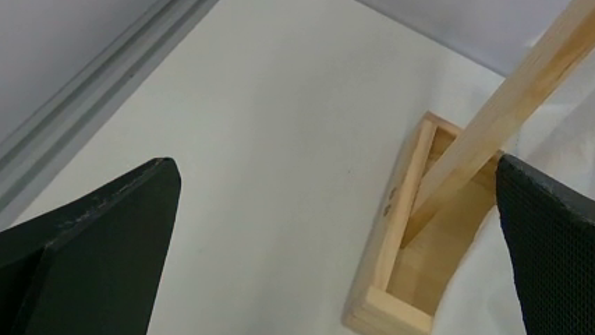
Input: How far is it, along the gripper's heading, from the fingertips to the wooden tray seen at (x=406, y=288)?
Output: 10.2 cm
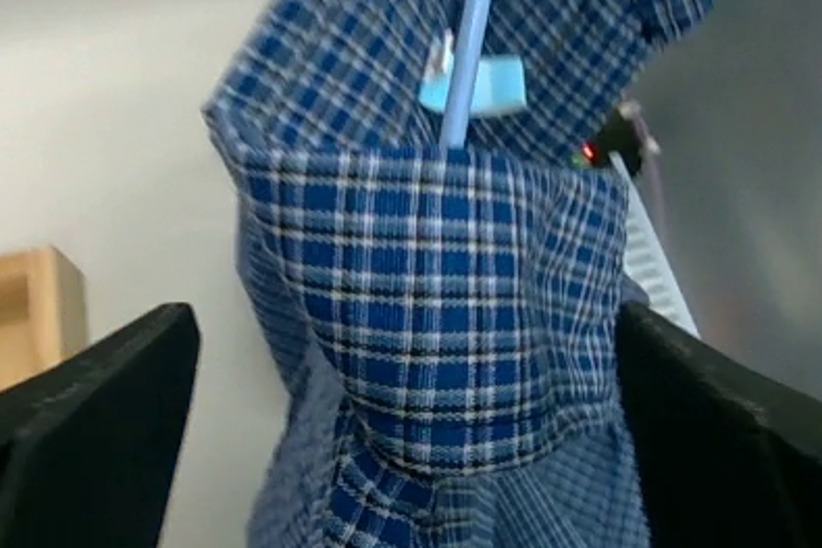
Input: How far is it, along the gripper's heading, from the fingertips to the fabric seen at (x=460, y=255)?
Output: 0.8 cm
